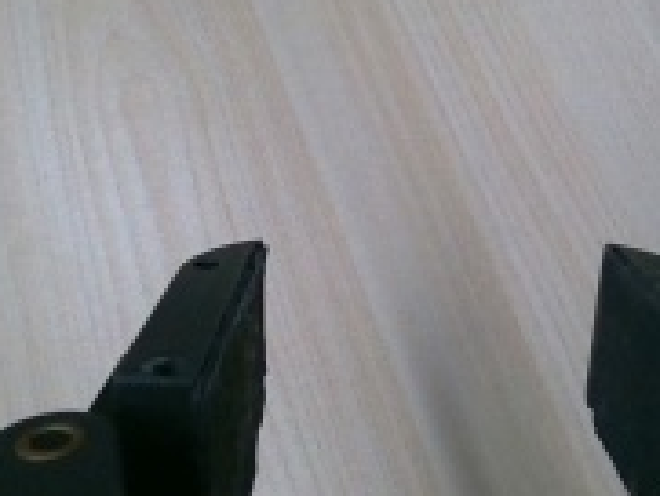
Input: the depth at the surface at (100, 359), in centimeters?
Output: approximately 18.2 cm
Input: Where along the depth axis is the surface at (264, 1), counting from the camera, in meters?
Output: approximately 0.200 m
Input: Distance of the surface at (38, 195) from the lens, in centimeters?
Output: approximately 19.7 cm
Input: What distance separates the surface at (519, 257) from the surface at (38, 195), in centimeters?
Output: approximately 11.7 cm
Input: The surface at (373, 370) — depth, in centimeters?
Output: approximately 17.0 cm
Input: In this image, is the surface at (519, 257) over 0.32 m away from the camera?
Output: no
